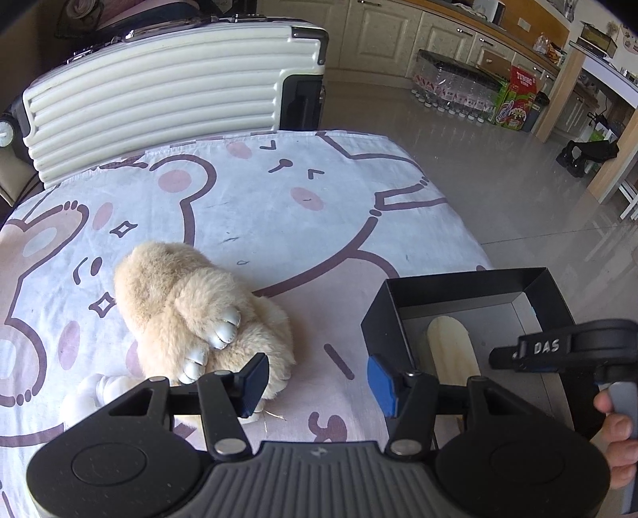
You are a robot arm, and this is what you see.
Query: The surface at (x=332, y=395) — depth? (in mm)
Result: roughly 221 millimetres
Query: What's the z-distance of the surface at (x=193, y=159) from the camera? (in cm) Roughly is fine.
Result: roughly 36 centimetres
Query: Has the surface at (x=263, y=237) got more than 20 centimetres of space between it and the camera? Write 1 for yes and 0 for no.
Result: 1
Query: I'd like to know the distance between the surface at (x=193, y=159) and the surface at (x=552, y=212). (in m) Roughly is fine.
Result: roughly 1.10 metres
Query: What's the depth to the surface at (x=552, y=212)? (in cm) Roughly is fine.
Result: roughly 79 centimetres
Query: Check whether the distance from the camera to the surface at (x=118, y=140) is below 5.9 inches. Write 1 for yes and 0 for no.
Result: 0
